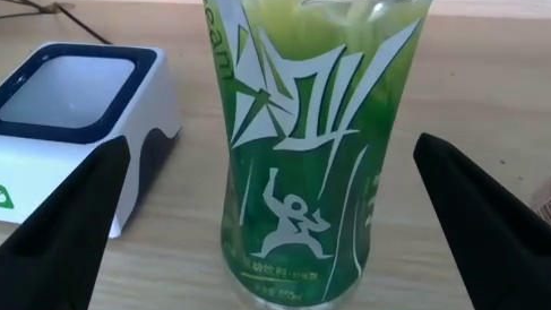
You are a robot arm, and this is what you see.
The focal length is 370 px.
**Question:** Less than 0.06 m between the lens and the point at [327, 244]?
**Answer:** Nope

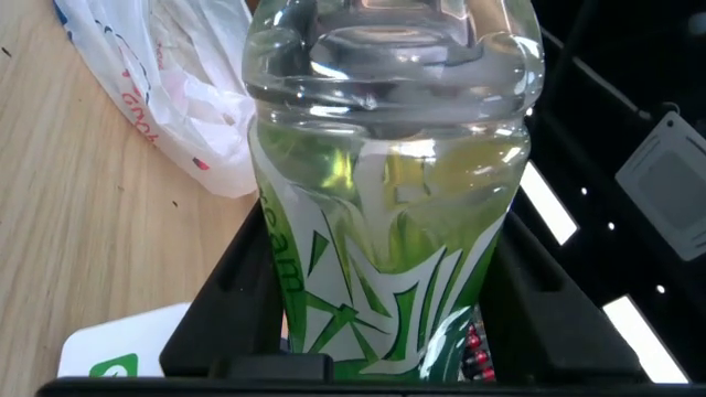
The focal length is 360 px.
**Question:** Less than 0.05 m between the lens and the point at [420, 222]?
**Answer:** Nope

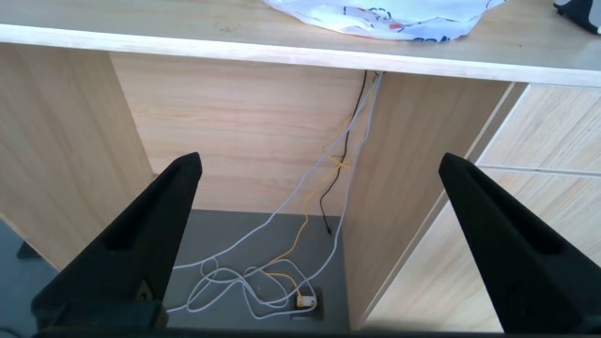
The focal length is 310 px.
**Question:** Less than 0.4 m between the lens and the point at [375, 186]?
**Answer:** Nope

